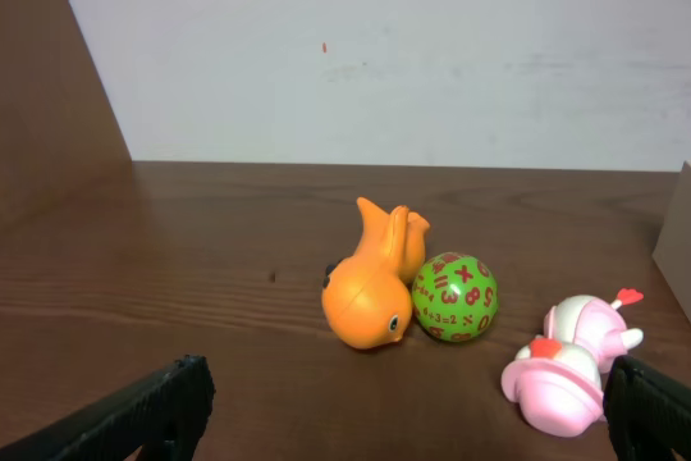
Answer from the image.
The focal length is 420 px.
If a scanner bar swept this photo starting at its right side, which would it pass over sooner, the pink-and-white toy seen at (549, 382) or the orange toy seen at (365, 296)? Answer: the pink-and-white toy
Starting from the middle of the photo, should the arm slide right or left to avoid the green ball? Answer: left
If a person has spotted the orange toy seen at (365, 296), is looking rightward in the picture the right advice for finding the pink-and-white toy seen at (549, 382)? Answer: yes
